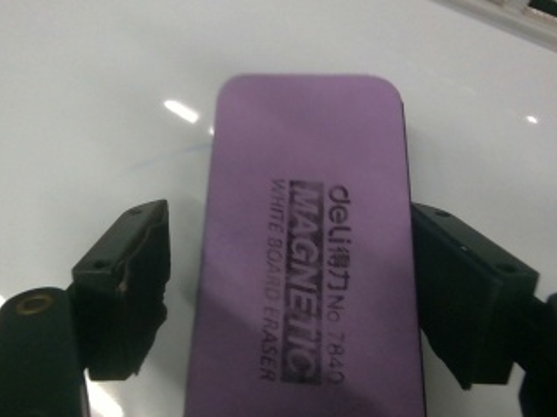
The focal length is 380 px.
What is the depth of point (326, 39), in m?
0.144
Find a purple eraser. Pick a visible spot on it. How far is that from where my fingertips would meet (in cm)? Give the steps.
Where the fingertips would meet: pixel (274, 230), depth ≈ 11.2 cm
Purple eraser: pixel (305, 343), depth ≈ 8.9 cm
Ahead = object depth - fingertip depth = 8.9 - 11.2 = -2.3 cm
Right of the fingertips ≈ 0.5 cm
Down from the fingertips ≈ 2.5 cm
Straight-line distance = √(ahead² + right² + down²) = √((-2.3)² + 0.5² + 2.5²) = 3.4 cm
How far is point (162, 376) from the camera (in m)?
0.110
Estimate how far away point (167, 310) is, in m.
0.115
